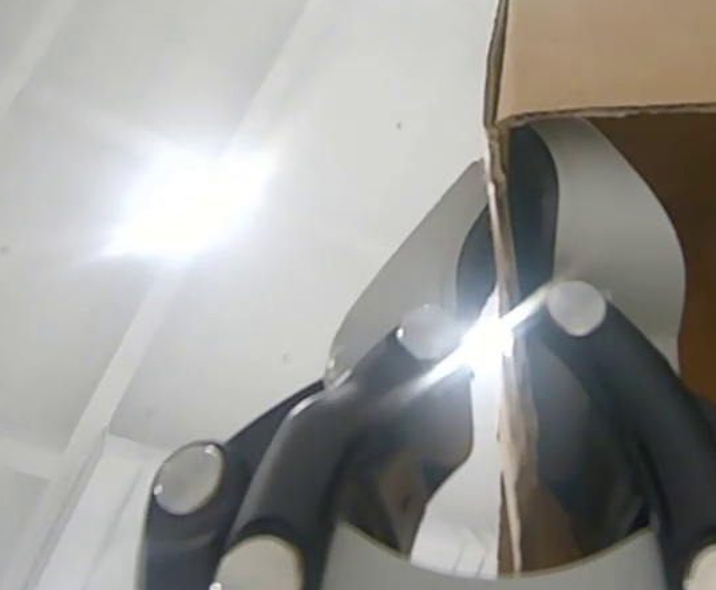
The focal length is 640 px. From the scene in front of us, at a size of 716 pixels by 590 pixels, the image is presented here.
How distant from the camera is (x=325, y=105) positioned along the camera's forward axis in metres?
4.017

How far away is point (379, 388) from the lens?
8.6 cm

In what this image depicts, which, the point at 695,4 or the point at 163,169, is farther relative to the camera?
the point at 163,169

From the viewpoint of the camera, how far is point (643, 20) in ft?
0.300

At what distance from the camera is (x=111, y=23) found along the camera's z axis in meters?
3.970

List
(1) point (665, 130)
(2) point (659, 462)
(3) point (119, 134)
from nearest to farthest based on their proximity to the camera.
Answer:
(2) point (659, 462)
(1) point (665, 130)
(3) point (119, 134)

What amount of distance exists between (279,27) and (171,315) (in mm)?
1954

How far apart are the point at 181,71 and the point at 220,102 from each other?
305 millimetres

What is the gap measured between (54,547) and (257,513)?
545.1cm

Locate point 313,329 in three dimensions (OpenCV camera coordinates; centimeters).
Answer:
(-24.5, 20.9, 440.1)

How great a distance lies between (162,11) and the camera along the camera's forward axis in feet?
12.897

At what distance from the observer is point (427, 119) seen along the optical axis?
4.017 meters

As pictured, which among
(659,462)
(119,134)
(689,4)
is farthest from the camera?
(119,134)

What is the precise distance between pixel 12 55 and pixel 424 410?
4.758 metres

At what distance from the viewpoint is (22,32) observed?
4.030 metres

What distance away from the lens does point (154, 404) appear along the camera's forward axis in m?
4.580

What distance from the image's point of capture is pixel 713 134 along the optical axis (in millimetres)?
157

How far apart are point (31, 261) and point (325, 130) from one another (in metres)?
2.042

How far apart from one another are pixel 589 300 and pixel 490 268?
0.082ft

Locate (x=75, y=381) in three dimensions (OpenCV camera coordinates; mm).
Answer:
(-1769, 530, 4598)

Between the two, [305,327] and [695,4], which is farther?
[305,327]

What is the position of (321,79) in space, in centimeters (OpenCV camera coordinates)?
(-21.7, -135.3, 397.7)

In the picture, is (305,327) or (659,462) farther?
(305,327)
